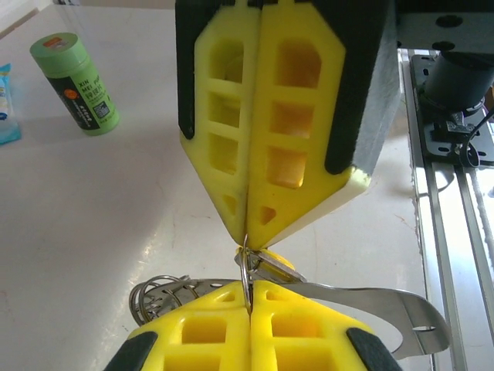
<question>If the image is covered over from the bottom upward, is the blue packet @ (9, 127) hidden before the green cylinder @ (60, 56)?
(A) yes (B) no</question>
<answer>(A) yes</answer>
<question>If you spun the picture half a turn, which of the green cylinder @ (60, 56) or the blue packet @ (9, 127) would sit lower in the frame?
(A) the blue packet (B) the green cylinder</question>
<answer>(B) the green cylinder</answer>
<question>Pulling the blue packet @ (9, 127) toward the side edge of the photo it's closest to: left or right?
(A) right (B) left</question>
<answer>(B) left</answer>
